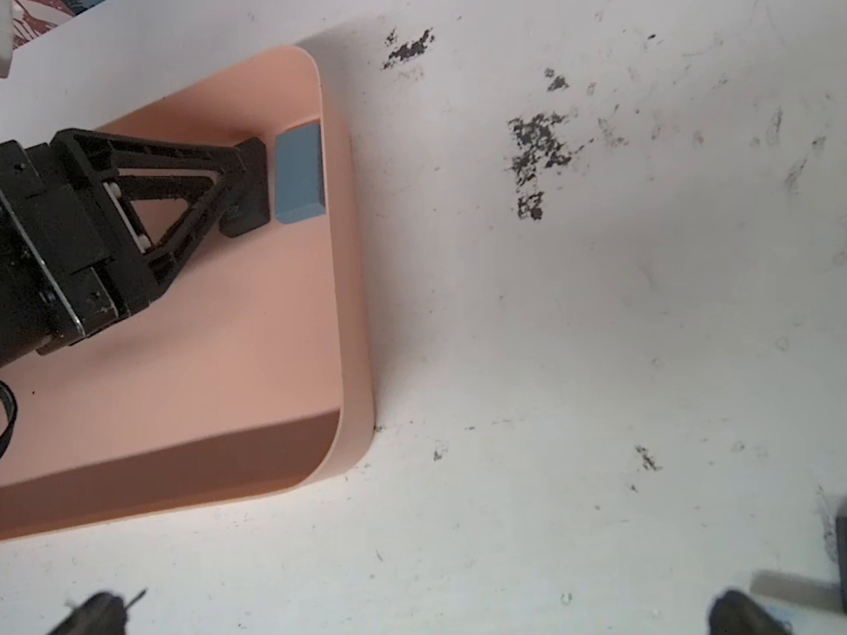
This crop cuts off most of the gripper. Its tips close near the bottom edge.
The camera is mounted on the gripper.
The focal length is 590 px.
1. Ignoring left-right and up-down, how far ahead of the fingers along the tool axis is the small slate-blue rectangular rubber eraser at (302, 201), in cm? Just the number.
20.5
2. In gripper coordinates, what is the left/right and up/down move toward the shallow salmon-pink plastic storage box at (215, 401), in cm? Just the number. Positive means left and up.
[+9.7, -8.0]
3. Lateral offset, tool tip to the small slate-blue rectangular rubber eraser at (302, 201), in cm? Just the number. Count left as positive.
+5.6
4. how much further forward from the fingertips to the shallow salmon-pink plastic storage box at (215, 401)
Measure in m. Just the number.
0.163
